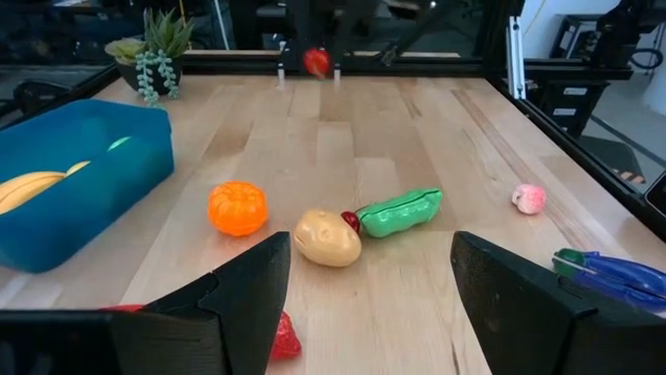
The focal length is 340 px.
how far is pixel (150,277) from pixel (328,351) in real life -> approximately 15.4 cm
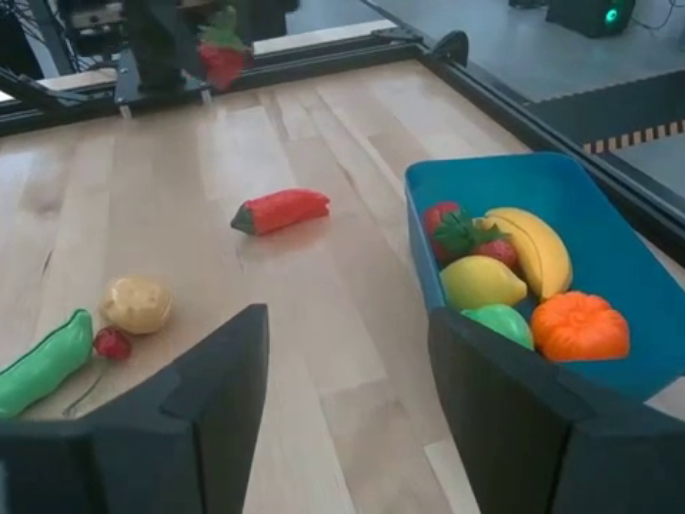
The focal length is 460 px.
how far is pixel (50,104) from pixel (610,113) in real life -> approximately 232.3 cm
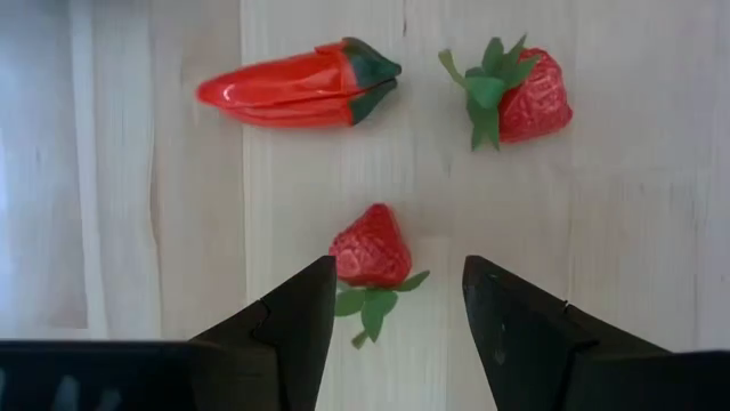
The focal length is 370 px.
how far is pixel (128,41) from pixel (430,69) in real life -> approximately 14.5 cm
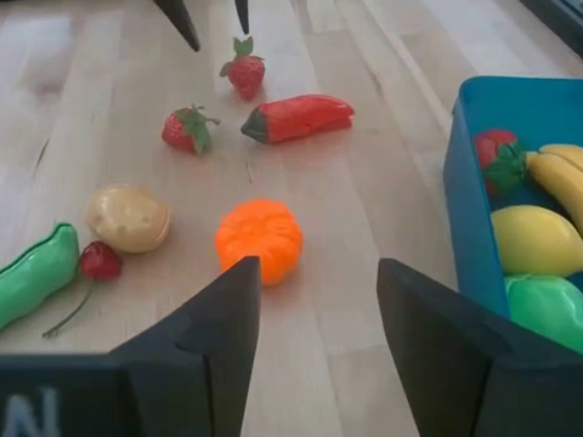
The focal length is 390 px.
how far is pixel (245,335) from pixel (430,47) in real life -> approximately 38.3 cm
